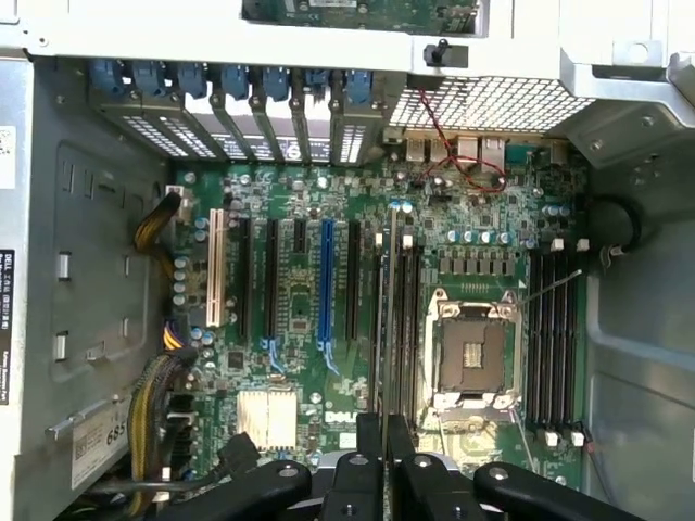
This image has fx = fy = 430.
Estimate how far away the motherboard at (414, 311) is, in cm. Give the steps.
Actual size ≈ 32.1 cm
Endpoints: (172, 308), (582, 314)
Size in pixels = √((582 - 172)² + (314 - 308)²) = 410 px
Depth = focal length · actual size / size in pixels = 430 · 32.1 / 410 = 33.7 cm
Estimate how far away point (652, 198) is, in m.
0.272
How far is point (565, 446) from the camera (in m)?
0.338
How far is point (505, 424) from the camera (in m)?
0.335
